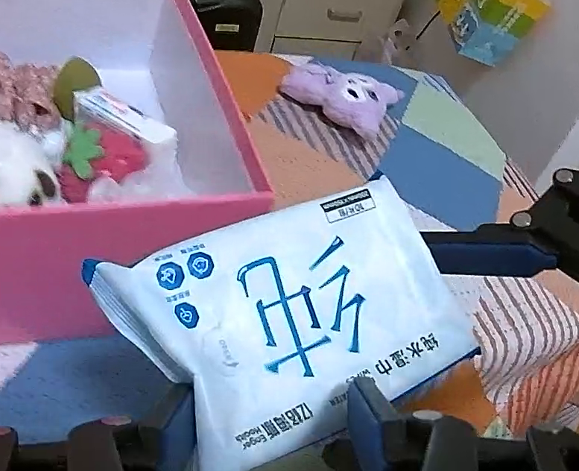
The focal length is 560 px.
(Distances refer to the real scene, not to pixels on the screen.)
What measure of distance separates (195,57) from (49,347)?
215 mm

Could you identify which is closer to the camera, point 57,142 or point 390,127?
point 57,142

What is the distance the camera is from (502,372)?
0.394 metres

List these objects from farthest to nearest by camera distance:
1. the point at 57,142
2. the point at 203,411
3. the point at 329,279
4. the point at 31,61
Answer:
the point at 31,61
the point at 57,142
the point at 329,279
the point at 203,411

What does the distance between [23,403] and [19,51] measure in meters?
0.317

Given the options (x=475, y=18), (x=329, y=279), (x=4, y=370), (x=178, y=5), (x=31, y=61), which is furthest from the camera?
(x=475, y=18)

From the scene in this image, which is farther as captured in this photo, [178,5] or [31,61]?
[31,61]

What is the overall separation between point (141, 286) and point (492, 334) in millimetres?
320

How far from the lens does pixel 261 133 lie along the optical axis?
48.4cm

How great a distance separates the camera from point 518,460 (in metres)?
0.090

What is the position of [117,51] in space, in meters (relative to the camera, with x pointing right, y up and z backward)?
(-0.154, 0.168, -0.469)

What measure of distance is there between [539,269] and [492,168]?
1.363 feet

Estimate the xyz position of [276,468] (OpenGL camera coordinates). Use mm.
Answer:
(-6, -126, -282)

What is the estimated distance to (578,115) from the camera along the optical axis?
3.036 ft

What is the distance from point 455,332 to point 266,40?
1.285m

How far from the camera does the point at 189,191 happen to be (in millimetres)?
383

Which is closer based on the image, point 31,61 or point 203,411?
point 203,411

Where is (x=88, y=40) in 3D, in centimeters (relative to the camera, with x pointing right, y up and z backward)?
(-17.6, 17.5, -44.9)

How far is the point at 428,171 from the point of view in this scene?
1.704ft

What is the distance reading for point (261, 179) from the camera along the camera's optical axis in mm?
276

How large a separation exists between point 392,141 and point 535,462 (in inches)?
18.74

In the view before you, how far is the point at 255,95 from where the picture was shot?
1.717 ft

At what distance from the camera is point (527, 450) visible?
0.296ft
